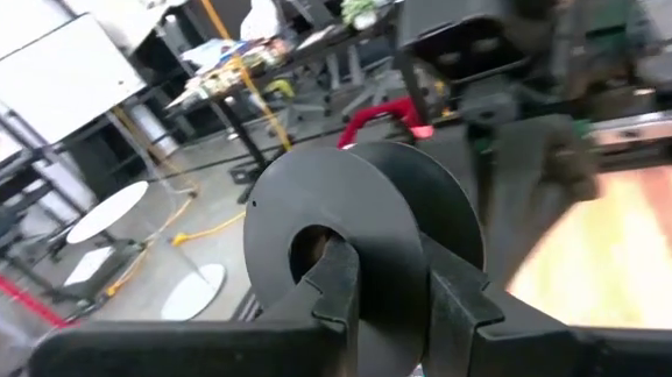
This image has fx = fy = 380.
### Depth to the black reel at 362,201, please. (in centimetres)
The black reel at 362,201 sits about 9.4 centimetres away.

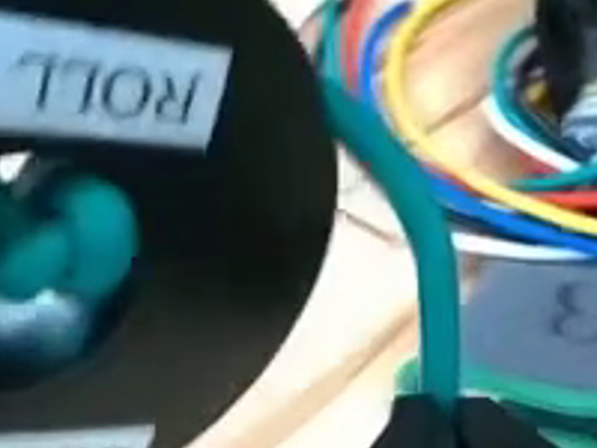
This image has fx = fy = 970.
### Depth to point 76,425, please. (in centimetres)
Point 76,425 sits about 9.9 centimetres away.

